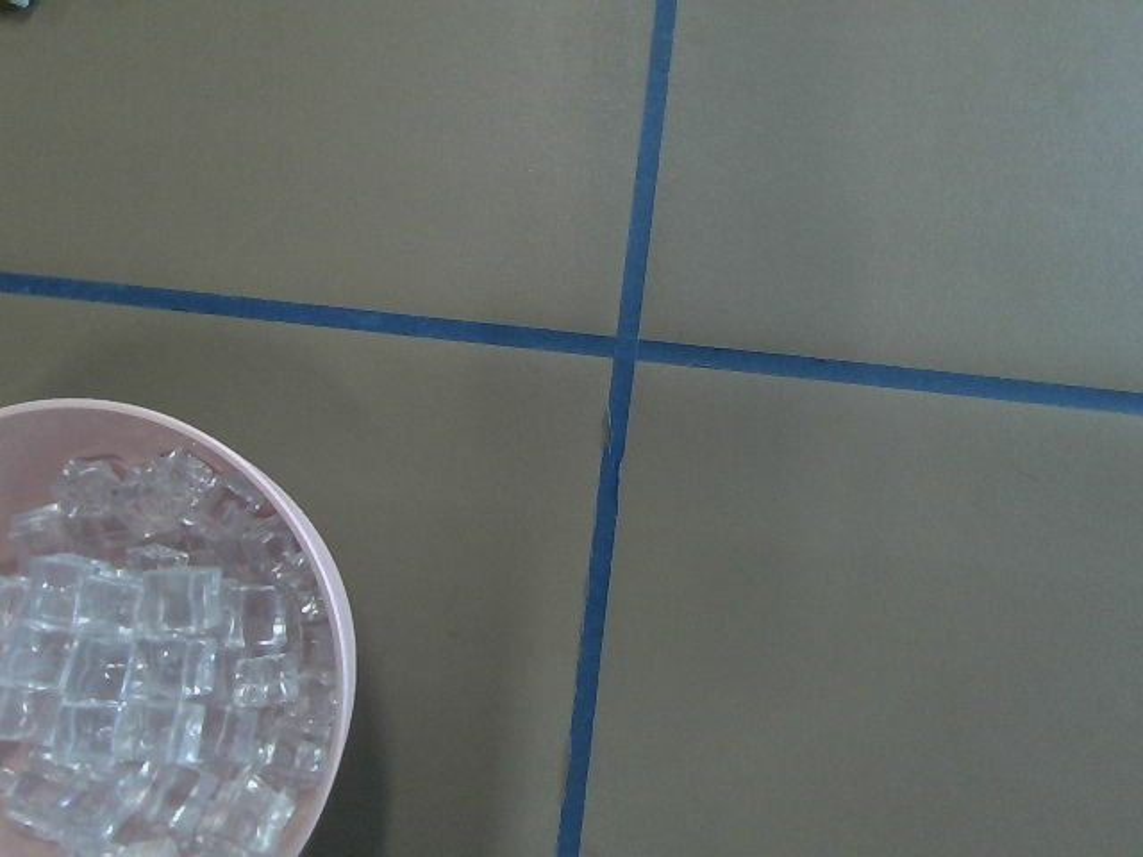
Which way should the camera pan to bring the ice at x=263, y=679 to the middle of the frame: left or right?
left

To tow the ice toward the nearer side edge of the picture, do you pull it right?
no

